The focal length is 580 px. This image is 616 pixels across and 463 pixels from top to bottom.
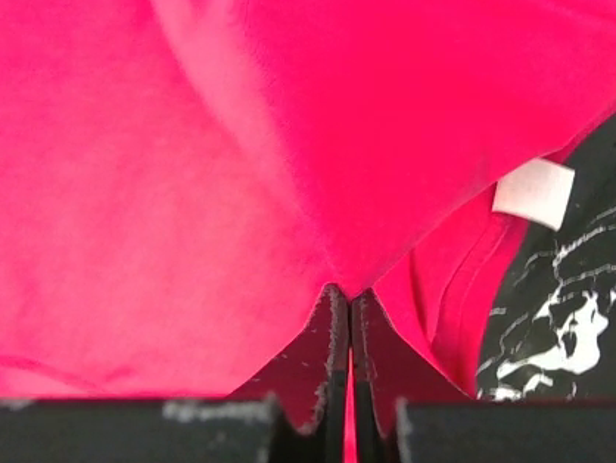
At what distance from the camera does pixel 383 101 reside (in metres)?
0.19

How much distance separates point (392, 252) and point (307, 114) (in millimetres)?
52

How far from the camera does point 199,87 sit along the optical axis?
226 millimetres

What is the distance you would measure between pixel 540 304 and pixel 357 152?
0.14 meters

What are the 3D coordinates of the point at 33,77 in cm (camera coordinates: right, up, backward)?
(-11.2, 6.3, -24.4)

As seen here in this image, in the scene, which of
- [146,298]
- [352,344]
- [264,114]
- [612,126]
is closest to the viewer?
[352,344]

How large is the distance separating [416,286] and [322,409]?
188 millimetres

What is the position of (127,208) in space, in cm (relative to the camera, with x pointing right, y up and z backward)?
(-7.8, 1.0, -25.6)

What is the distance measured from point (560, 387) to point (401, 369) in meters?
0.22

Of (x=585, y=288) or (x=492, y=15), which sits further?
(x=585, y=288)

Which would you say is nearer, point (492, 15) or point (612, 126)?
point (492, 15)

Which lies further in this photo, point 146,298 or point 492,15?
point 146,298

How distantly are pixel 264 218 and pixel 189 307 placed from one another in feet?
0.18

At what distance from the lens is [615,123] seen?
9.33 inches

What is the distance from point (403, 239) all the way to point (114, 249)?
144mm

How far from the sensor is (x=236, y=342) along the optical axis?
270 mm

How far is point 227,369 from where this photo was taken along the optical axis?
274mm

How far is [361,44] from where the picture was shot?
0.637ft

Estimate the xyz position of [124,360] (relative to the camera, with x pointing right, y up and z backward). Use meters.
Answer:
(-0.084, -0.060, -0.275)

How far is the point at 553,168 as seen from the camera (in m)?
0.23

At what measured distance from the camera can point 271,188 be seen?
0.816ft

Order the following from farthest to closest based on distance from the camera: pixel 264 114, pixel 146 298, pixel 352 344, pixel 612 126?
pixel 146 298
pixel 612 126
pixel 264 114
pixel 352 344

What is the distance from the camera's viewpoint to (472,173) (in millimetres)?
190
